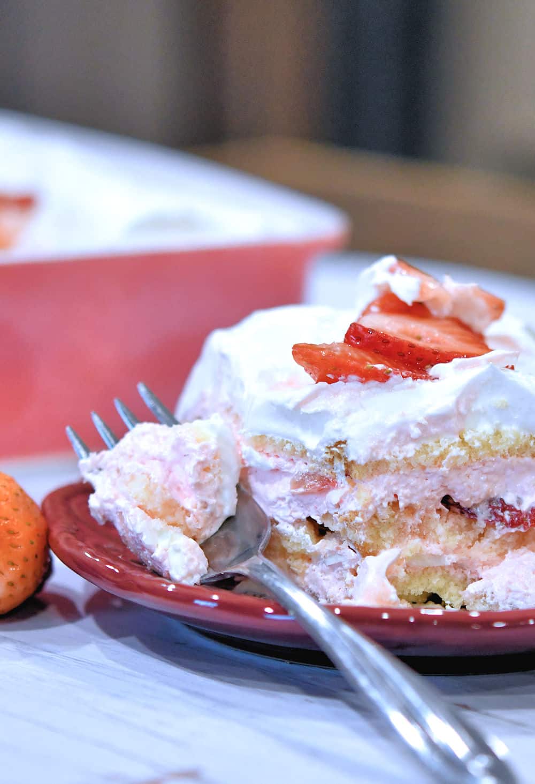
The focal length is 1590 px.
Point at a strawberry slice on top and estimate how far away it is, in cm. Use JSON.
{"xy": [415, 338], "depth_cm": 37.5}
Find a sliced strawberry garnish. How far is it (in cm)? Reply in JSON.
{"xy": [440, 298], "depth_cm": 39.5}
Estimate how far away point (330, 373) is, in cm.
35.5
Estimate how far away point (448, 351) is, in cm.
36.8
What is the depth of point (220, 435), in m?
0.359
